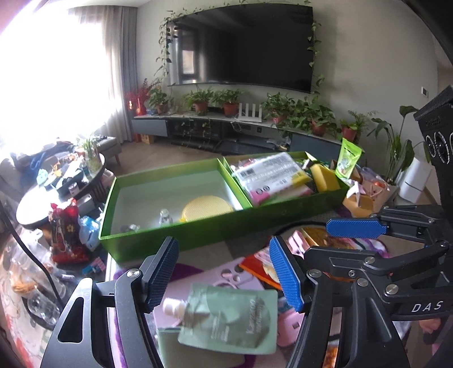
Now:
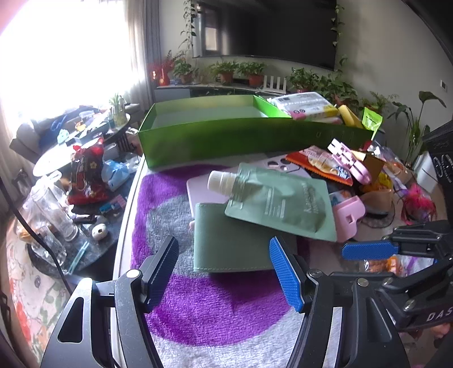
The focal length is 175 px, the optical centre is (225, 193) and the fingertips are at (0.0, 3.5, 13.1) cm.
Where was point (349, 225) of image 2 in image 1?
[294, 330]
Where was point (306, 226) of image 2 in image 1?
[247, 345]
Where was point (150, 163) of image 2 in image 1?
[116, 256]
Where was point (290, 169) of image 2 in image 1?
[243, 278]
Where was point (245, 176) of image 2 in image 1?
[194, 303]
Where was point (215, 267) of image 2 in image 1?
out of view
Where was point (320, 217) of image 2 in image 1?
[262, 334]
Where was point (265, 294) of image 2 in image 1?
out of view
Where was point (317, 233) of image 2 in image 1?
[256, 349]
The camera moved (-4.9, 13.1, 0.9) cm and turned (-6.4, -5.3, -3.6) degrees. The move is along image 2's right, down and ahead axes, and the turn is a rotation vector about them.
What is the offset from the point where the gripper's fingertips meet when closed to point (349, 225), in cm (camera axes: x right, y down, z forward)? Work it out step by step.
Same point in image 1: (294, 330)
Lens distortion: too large to triangulate
Depth by eye ≈ 16.5 cm
Right of the camera ≈ 14.5 cm
Down from the camera ≈ 3.7 cm
Offset = (right, down, depth) - fingertips = (14.5, 3.7, 16.5) - (0.0, 3.5, 13.1) = (14.5, 0.2, 3.4) cm
Between the fingers? no
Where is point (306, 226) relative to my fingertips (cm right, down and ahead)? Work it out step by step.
Same point in image 1: (247, 345)
Lens distortion: too large to triangulate
Depth by eye ≈ 15.4 cm
Right of the camera ≈ 7.9 cm
Down from the camera ≈ 3.2 cm
Offset = (right, down, depth) - fingertips = (7.9, 3.2, 15.4) - (0.0, 3.5, 13.1) = (7.9, -0.3, 2.3) cm
Between the fingers? no
